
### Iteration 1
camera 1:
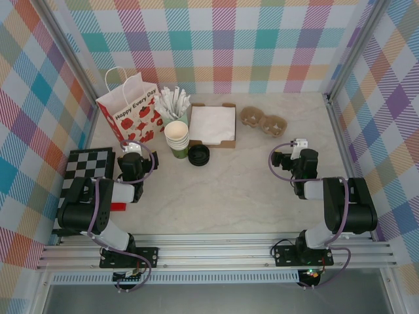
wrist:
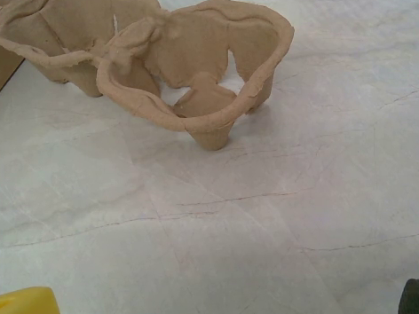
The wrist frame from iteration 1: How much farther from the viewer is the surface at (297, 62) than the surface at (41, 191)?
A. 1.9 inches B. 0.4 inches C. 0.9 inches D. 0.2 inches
A

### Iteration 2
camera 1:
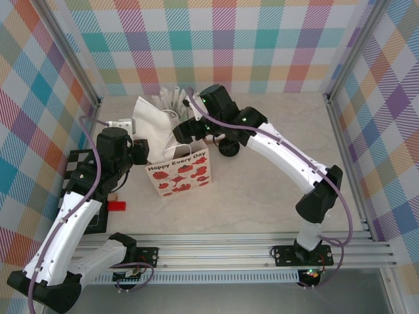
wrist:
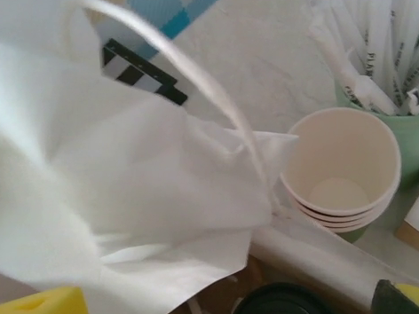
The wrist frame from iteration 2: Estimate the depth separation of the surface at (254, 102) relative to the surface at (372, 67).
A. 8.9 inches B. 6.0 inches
A

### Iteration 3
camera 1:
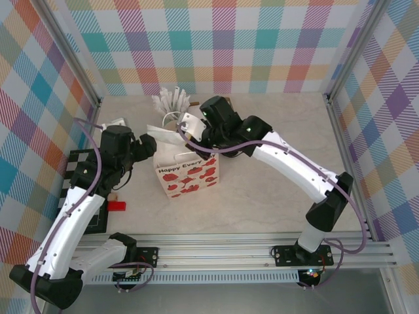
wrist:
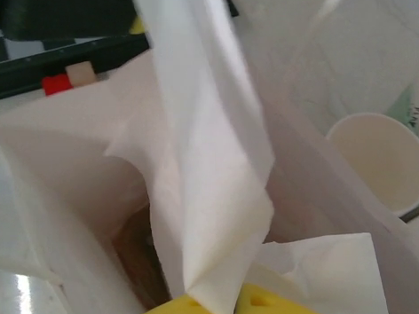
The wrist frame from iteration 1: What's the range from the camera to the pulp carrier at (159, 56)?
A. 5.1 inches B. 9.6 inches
B
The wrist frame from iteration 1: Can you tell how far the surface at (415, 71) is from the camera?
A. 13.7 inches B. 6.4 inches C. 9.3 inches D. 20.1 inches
C
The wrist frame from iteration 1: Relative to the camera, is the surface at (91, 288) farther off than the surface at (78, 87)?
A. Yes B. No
B
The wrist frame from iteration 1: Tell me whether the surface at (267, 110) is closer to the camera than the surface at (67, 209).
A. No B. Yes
A
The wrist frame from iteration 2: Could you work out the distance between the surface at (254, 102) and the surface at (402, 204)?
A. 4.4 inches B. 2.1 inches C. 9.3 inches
C
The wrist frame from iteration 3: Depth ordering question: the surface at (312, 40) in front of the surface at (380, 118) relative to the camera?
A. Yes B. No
B
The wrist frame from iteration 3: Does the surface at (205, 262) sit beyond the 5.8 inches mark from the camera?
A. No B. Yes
A
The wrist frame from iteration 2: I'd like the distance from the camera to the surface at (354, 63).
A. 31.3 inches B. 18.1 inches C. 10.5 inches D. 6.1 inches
C
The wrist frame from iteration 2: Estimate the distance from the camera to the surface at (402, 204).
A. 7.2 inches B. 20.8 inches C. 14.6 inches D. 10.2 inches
C
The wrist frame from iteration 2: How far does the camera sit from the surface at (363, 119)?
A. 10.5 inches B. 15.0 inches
A
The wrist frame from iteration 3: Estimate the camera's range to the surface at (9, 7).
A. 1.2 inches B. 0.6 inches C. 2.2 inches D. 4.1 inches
D
